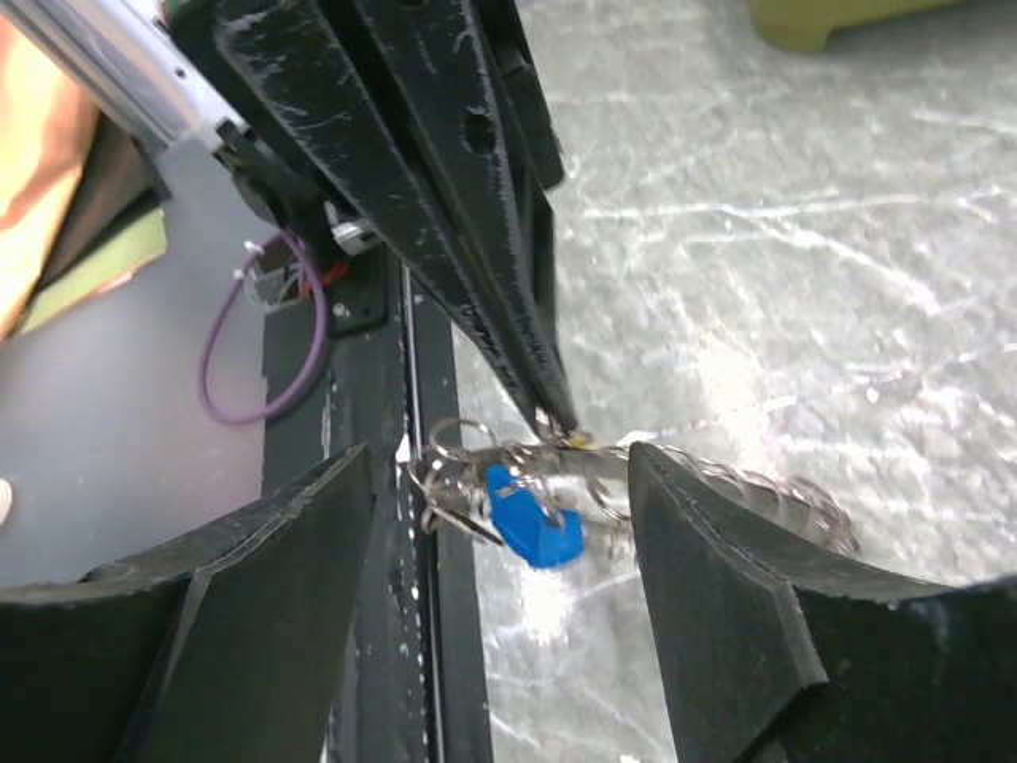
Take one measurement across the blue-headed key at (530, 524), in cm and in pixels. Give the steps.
Actual size ≈ 3.0 cm
Edge pixels: (490, 500), (579, 555)
Size in the image = sqrt((579 - 490)^2 + (555 - 500)^2) = 105 px
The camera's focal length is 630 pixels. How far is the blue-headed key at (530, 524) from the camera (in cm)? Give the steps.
Distance from the camera = focal length * actual size / size in the image = 630 * 3.0 / 105 = 18.0 cm
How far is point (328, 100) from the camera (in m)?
0.13
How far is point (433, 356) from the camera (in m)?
0.47
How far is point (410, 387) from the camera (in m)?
0.47
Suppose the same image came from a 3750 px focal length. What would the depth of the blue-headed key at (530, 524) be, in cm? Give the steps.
Distance from the camera = focal length * actual size / size in the image = 3750 * 3.0 / 105 = 107.1 cm
